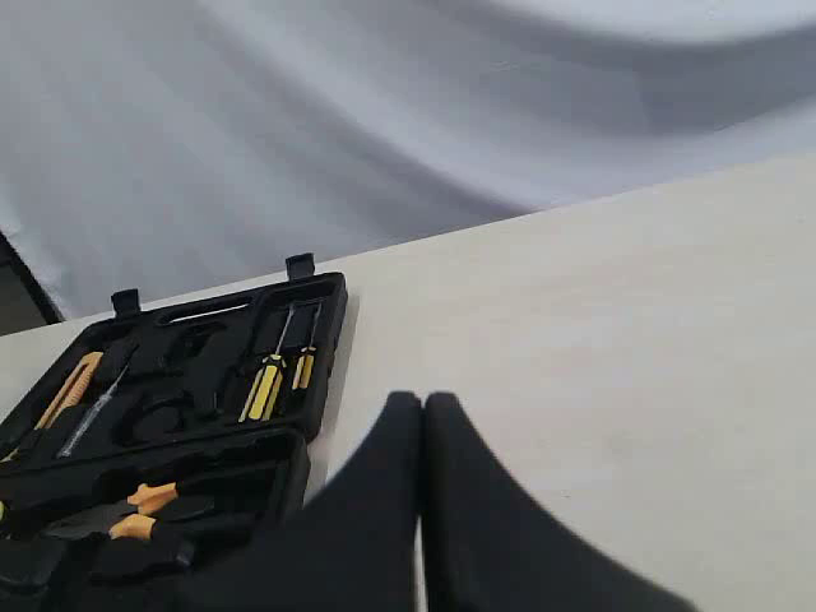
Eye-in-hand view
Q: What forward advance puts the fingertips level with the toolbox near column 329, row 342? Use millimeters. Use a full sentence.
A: The fingertips would draw even with the toolbox near column 329, row 342 after a forward move of 369 millimeters.
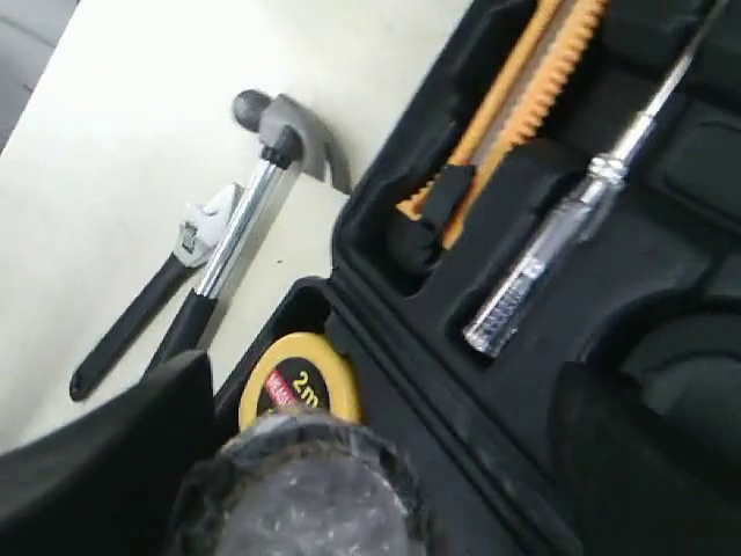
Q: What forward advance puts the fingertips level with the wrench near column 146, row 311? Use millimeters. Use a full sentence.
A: The fingertips would draw even with the wrench near column 146, row 311 after a forward move of 215 millimeters.
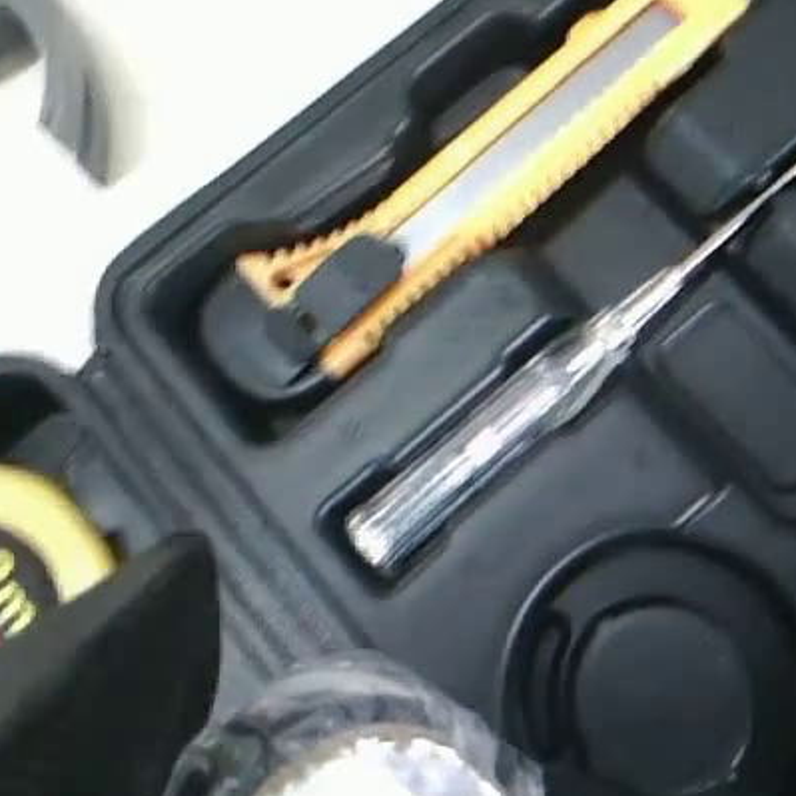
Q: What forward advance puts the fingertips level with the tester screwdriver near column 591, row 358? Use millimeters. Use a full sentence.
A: The fingertips would draw even with the tester screwdriver near column 591, row 358 after a forward move of 98 millimeters.
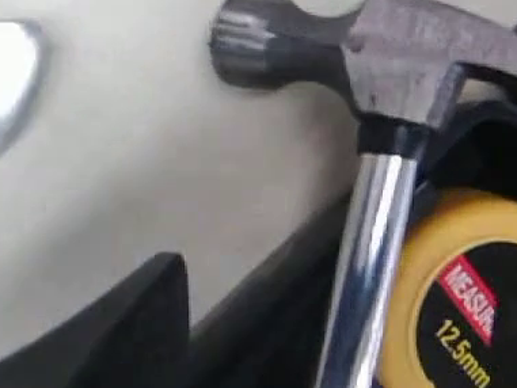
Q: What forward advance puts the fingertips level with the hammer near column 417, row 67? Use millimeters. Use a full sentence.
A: The fingertips would draw even with the hammer near column 417, row 67 after a forward move of 25 millimeters.
